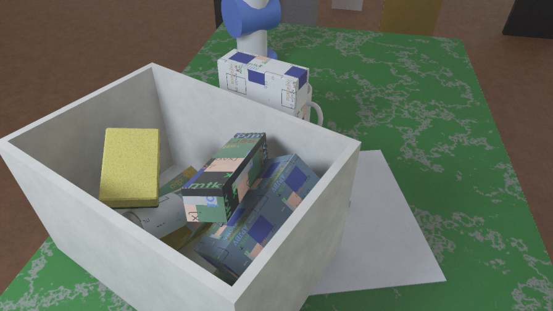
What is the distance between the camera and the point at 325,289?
0.565 m

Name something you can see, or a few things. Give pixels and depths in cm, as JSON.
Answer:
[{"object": "sponge", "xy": [131, 168], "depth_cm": 50.0}, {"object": "box", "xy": [224, 179], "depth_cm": 38.7}]

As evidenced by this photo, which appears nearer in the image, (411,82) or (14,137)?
(14,137)

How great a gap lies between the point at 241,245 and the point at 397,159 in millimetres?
485

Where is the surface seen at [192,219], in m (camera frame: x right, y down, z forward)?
(-0.086, 0.066, 0.388)

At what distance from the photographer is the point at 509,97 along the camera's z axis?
240.2 centimetres

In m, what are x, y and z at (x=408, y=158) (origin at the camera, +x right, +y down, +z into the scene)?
(0.277, 0.006, 0.796)

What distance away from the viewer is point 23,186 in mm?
507

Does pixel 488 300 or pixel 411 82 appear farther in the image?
pixel 411 82

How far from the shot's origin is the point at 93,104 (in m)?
0.558

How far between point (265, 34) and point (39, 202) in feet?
2.307

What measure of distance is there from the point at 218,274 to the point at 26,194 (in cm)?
29.0

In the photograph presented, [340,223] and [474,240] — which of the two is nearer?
[340,223]

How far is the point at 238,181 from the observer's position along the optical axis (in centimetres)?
41.6

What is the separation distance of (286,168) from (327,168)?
0.091 m

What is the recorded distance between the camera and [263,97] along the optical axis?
0.700m

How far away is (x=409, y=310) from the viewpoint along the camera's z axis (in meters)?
0.543

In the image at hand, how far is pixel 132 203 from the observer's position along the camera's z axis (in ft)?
1.610
